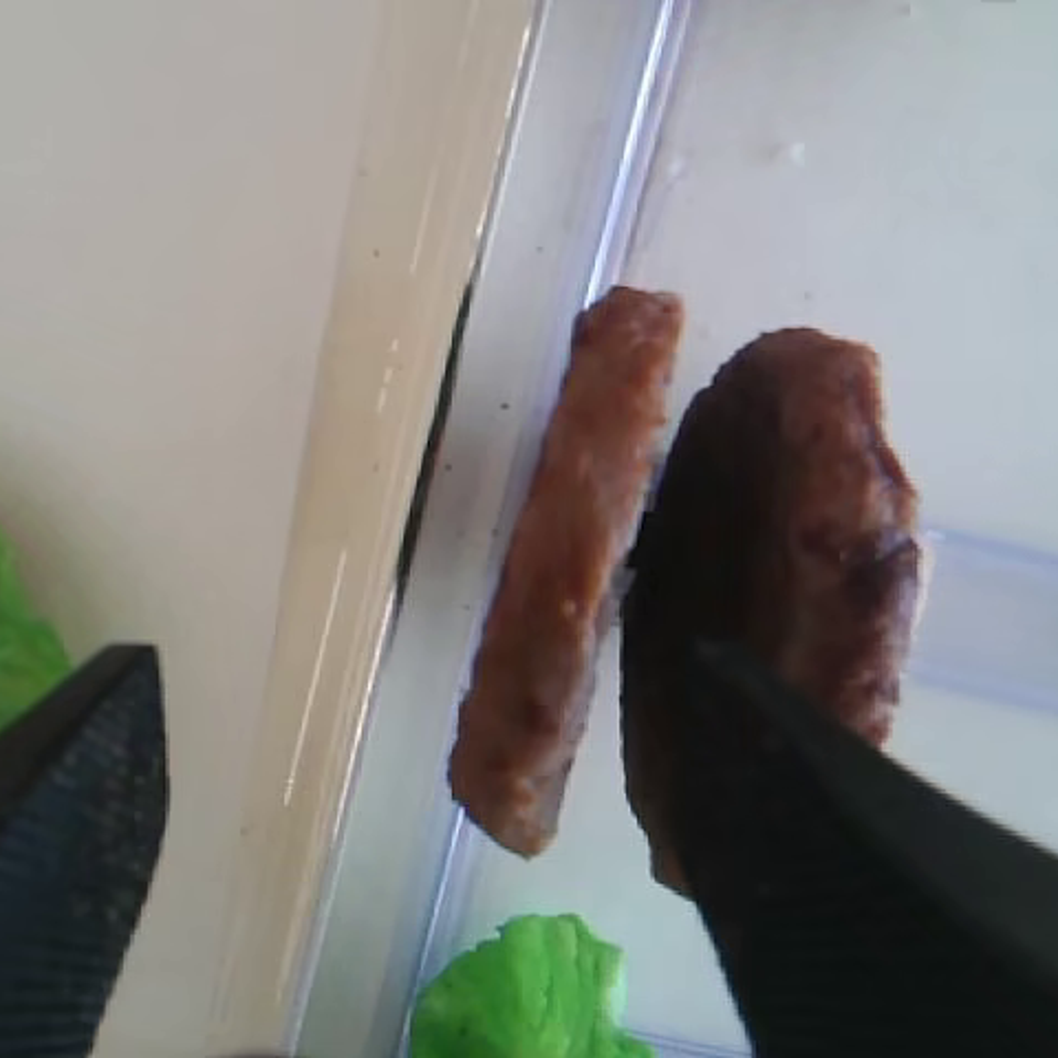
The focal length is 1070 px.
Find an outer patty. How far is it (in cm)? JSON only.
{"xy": [552, 611], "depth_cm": 13.0}
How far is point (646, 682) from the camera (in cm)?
19.0
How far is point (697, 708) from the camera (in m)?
0.11
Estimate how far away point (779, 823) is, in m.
0.09
